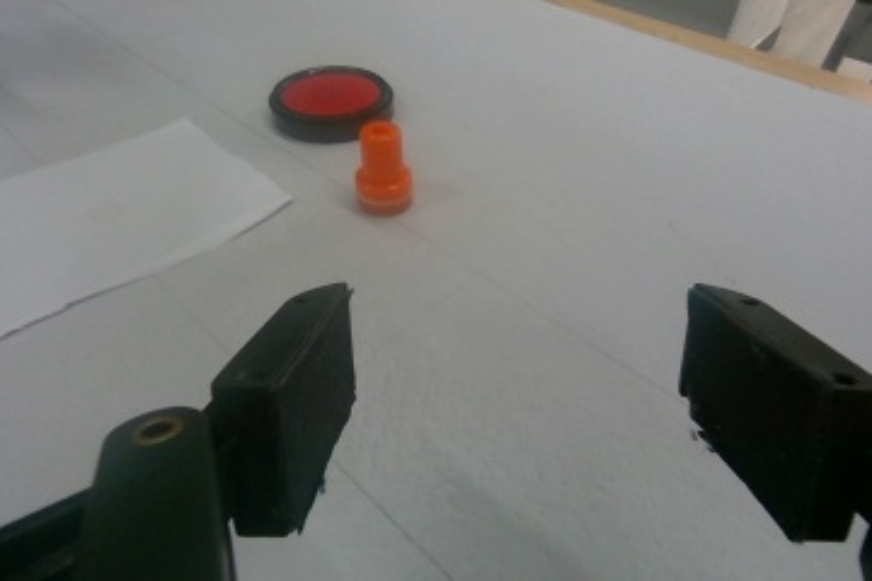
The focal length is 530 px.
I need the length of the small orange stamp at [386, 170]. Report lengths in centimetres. 4.2 centimetres.
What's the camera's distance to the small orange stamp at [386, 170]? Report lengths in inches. I'd say 9.0 inches.
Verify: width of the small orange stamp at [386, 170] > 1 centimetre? Yes.
